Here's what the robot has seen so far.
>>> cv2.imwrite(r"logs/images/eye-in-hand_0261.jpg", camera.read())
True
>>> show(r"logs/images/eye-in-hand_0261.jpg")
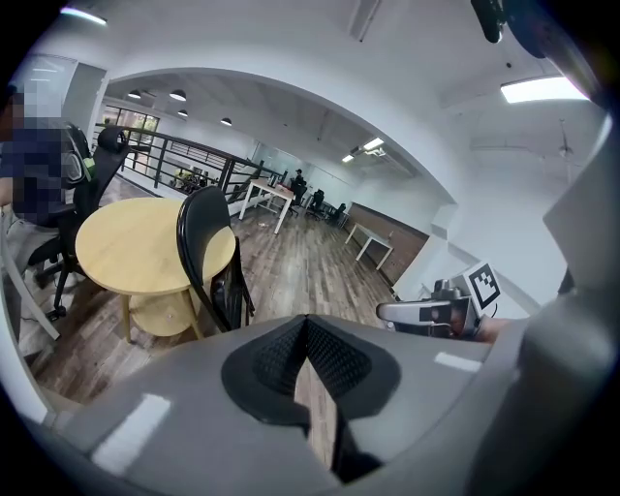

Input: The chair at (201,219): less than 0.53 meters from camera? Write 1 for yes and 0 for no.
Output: 1
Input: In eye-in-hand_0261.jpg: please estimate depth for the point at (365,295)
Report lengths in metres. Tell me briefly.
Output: 2.193 meters or so.
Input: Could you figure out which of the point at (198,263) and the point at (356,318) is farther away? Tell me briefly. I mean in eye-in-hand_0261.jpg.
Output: The point at (356,318) is the farther one.
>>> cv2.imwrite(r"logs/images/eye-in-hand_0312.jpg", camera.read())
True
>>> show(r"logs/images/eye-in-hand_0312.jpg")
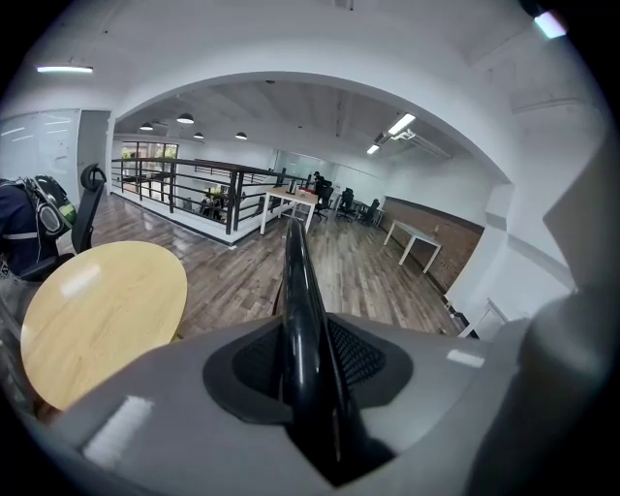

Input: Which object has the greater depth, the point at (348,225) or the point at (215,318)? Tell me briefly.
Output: The point at (348,225), it's more distant.
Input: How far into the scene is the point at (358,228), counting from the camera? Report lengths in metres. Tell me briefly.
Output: I'd estimate 4.686 meters.
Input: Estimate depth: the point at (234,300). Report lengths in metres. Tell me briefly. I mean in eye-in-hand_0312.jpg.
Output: 1.119 meters.
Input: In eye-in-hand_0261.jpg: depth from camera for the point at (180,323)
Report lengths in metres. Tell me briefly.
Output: Estimated at 0.521 meters.
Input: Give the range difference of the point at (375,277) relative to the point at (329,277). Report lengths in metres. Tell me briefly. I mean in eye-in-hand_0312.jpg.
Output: The gap is 0.280 meters.
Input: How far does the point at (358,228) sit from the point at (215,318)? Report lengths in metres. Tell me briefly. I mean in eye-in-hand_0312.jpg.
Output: Roughly 4.620 meters in a straight line.
